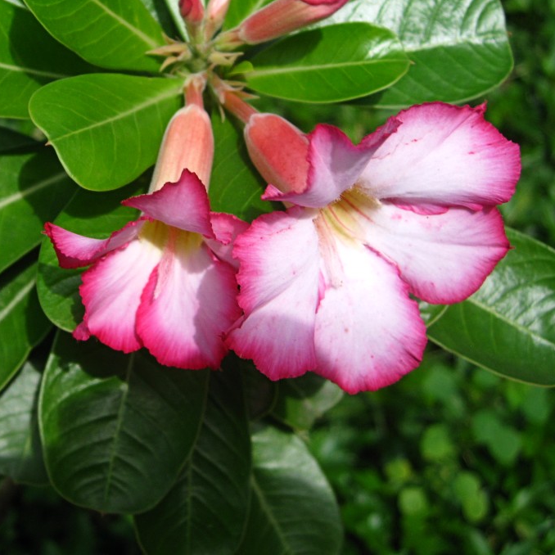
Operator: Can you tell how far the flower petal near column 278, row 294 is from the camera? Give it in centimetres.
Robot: Close to 17.6 centimetres.
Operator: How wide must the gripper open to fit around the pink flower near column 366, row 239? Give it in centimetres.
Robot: The pink flower near column 366, row 239: about 6.5 centimetres.
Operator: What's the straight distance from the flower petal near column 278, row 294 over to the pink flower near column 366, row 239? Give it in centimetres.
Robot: Close to 2.7 centimetres.
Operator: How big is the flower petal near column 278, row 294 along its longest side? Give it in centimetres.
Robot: Best guess, 3.1 centimetres.
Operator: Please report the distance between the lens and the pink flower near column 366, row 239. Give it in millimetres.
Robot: The pink flower near column 366, row 239 sits about 191 millimetres away.
